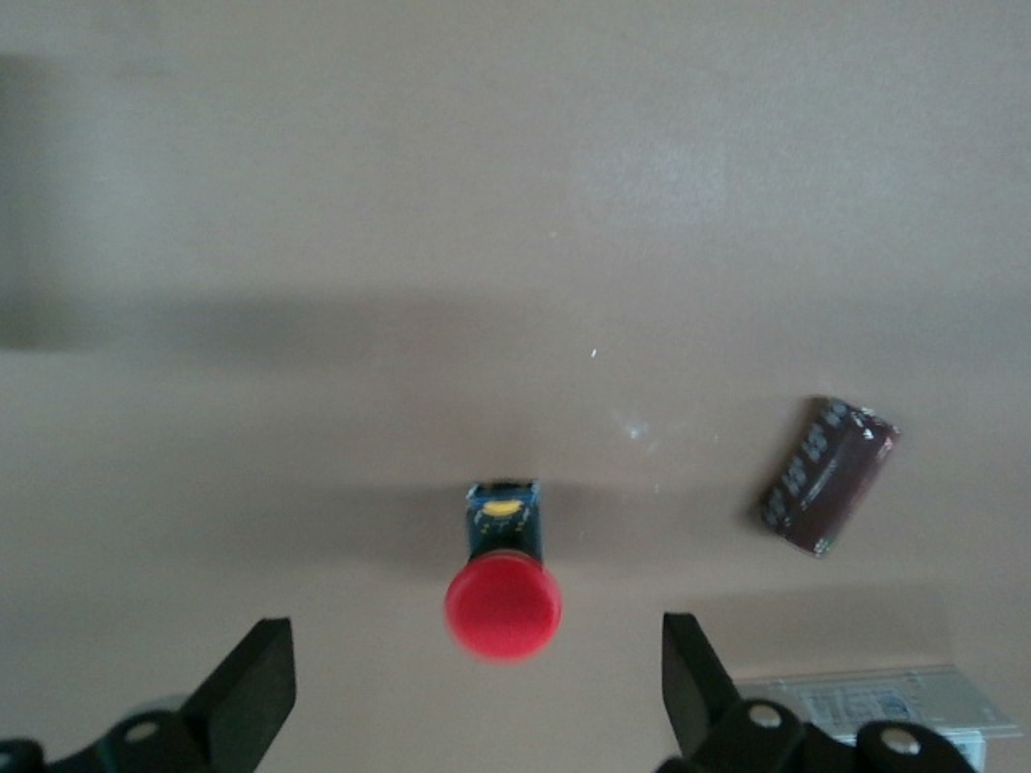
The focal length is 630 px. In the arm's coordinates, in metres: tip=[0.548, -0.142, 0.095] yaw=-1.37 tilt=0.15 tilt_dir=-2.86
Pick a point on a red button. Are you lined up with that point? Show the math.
Red button: at (501, 604)
Where the gripper would land: (490, 519)
Error right in the image: about 0.005 m
Error up in the image: about -0.016 m
Image right, in the arm's axes = (cos(yaw), sin(yaw)) = (cos(-1.37), sin(-1.37)) = (0.199, -0.980)
Image up, in the arm's axes = (-sin(yaw), cos(yaw)) = (0.980, 0.199)
Move = error right * image right + error up * image up = 0.005 * (0.199, -0.980) + (-0.016) * (0.980, 0.199) = (-0.015, -0.008) m
New position = tip + move = (0.548, -0.142) + (-0.015, -0.008) = (0.533, -0.150) m
Length of the move = sqrt((-0.015)^2 + (-0.008)^2) = 0.017 m
Lined up (within 0.02 m)? 0.017 < 0.02, so yes
